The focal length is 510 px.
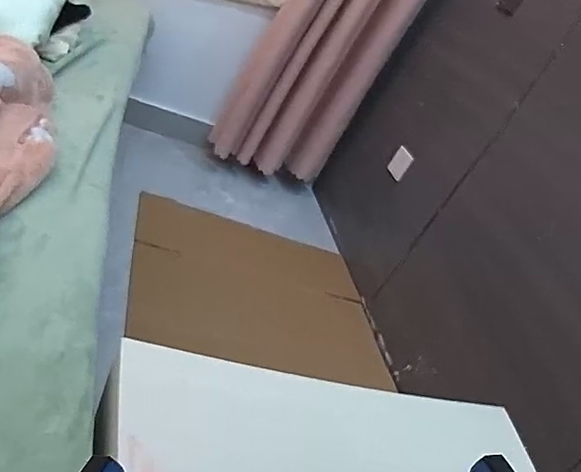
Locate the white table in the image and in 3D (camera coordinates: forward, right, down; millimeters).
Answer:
[291,426], at (373, 1, 147)

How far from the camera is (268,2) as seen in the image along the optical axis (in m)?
1.557

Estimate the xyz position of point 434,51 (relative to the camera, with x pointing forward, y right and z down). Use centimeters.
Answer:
(151.8, 45.4, -60.7)

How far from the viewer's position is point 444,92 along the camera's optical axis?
4.641 feet

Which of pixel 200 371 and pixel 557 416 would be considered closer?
pixel 200 371

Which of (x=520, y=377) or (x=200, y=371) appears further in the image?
(x=520, y=377)

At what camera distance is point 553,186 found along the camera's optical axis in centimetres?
97.6

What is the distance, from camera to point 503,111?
117.4cm

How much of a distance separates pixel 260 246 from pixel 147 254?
37.6 centimetres

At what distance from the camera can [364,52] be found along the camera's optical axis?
161.0cm

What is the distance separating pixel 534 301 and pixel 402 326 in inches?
16.18

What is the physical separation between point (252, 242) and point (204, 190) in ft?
0.838

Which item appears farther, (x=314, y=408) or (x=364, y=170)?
(x=364, y=170)

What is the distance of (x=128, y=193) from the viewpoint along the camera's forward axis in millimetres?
1363

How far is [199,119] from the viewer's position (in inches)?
69.70

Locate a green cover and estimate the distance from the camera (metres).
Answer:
(2,343), 0.303 metres

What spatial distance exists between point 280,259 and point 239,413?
1.103m

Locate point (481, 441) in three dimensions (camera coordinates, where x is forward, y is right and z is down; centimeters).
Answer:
(47.0, 20.1, 20.8)

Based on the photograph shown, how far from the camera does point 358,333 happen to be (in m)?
1.333
